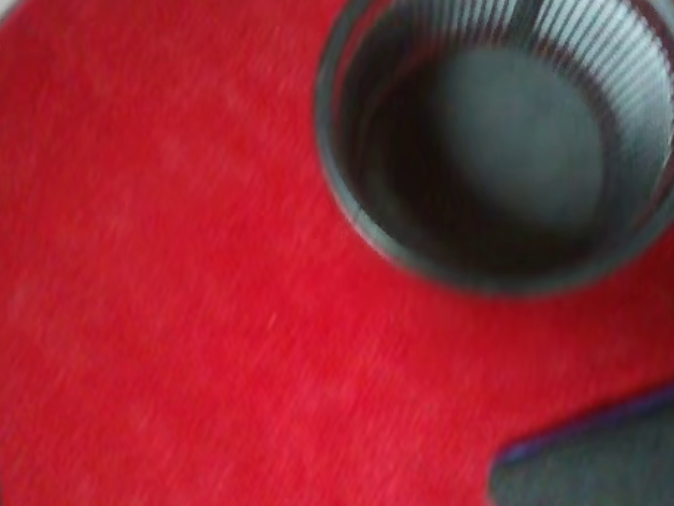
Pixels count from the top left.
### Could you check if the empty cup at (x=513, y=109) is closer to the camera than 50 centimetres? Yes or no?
Yes.

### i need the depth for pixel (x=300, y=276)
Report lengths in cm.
~29 centimetres.

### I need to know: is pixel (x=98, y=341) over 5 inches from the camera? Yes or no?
Yes.

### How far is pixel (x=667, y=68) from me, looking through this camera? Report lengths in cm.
~25 centimetres.

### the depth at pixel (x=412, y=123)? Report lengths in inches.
~11 inches.

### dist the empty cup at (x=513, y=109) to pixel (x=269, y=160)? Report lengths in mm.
~78 millimetres.

